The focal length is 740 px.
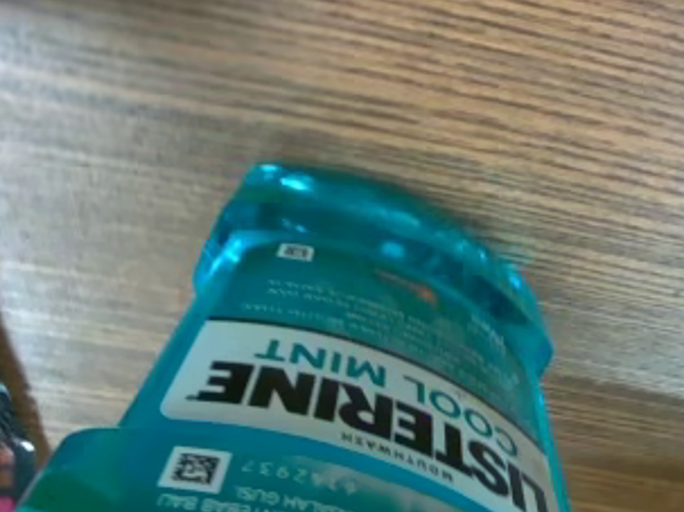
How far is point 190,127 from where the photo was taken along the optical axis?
0.17 metres

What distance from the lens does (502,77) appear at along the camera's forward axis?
16.3 centimetres

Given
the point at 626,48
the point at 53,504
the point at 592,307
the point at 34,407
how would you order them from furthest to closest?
the point at 34,407 > the point at 592,307 > the point at 626,48 > the point at 53,504

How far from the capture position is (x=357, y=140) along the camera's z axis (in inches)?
6.76

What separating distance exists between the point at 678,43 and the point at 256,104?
0.10 meters

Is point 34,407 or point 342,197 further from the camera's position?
point 34,407

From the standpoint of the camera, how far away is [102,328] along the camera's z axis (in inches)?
7.70

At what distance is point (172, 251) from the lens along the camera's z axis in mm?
186

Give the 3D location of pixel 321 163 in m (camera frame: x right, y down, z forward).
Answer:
(-0.004, -0.022, 0.174)

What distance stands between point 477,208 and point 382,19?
49 mm

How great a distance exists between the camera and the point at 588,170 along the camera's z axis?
170 millimetres

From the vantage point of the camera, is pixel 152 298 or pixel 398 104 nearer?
pixel 398 104

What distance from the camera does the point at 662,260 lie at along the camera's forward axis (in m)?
0.18

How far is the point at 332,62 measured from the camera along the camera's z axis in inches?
6.50

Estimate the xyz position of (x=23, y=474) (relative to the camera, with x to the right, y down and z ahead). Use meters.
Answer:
(-0.086, 0.060, 0.208)

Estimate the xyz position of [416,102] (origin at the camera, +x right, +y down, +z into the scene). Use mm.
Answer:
(17, -35, 167)

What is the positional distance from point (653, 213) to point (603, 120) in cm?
2.7

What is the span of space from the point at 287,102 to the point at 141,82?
0.03 m

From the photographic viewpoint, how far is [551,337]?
18.8cm

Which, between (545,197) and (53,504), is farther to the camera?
(545,197)

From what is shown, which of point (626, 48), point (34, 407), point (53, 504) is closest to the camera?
point (53, 504)

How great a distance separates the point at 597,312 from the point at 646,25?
7.1 cm
